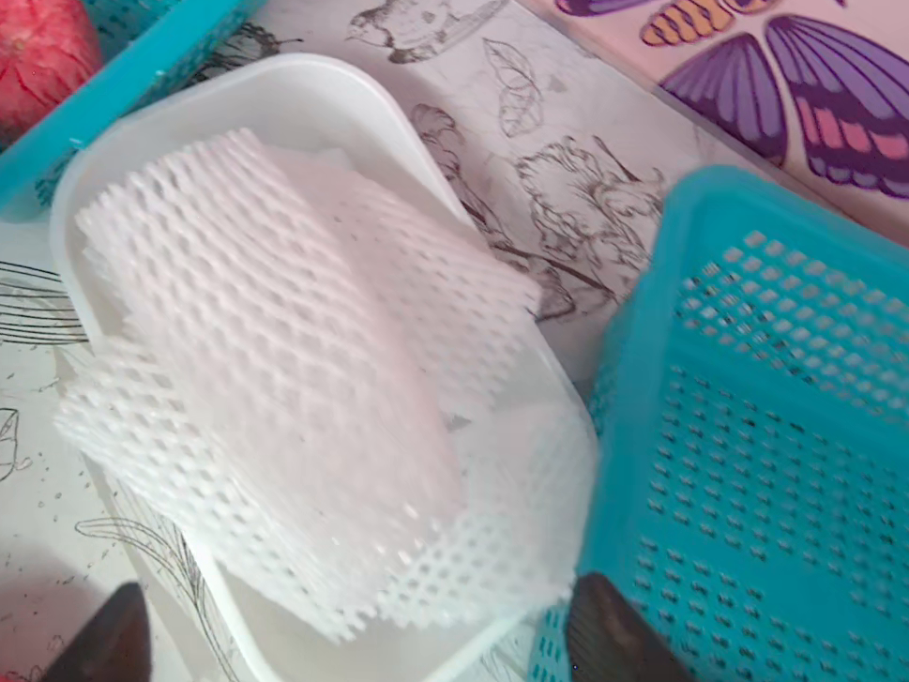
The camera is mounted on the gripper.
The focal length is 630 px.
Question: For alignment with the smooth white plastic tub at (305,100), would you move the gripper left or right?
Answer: Left

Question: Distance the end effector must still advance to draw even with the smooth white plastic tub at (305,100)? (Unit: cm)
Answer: Roughly 24.9 cm

